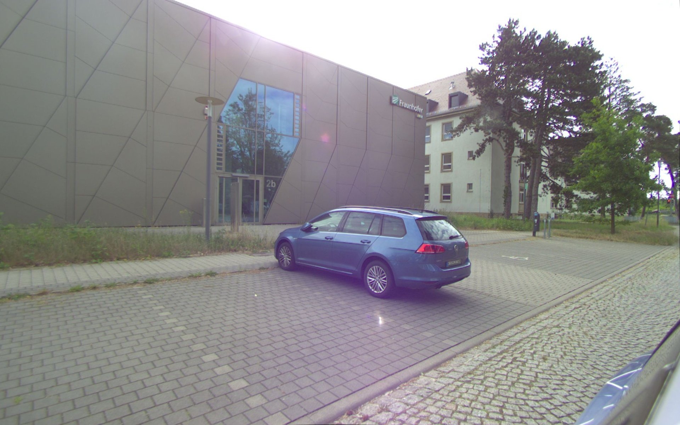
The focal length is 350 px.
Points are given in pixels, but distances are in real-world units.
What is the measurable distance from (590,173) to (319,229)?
22.7m

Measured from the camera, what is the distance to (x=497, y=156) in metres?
37.1

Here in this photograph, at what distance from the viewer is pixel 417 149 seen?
28.0 m

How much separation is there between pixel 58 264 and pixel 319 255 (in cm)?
538

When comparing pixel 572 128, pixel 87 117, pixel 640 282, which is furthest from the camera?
pixel 572 128

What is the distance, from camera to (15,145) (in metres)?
12.5

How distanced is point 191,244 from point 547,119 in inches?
1281

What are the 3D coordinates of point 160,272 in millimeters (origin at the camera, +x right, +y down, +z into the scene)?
(-3436, 1203, 6915)

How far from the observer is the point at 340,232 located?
6.66 meters

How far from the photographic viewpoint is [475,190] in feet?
126

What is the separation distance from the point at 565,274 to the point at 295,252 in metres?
6.52

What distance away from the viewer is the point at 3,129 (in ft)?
40.4

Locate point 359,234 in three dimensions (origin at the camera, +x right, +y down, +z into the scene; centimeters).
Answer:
(43, 44, 633)

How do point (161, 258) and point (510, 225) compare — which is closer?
point (161, 258)

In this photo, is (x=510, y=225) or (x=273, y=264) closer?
(x=273, y=264)

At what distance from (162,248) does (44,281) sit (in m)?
2.95

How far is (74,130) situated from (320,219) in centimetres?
1200

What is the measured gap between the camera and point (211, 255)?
29.3 feet

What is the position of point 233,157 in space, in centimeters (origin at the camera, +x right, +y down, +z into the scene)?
(-1226, -593, 4225)

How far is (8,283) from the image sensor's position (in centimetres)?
569

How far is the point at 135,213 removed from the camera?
15.0 m

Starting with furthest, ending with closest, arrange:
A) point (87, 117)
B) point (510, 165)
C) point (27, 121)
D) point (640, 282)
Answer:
point (510, 165), point (87, 117), point (27, 121), point (640, 282)

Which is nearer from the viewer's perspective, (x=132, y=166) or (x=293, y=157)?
(x=132, y=166)
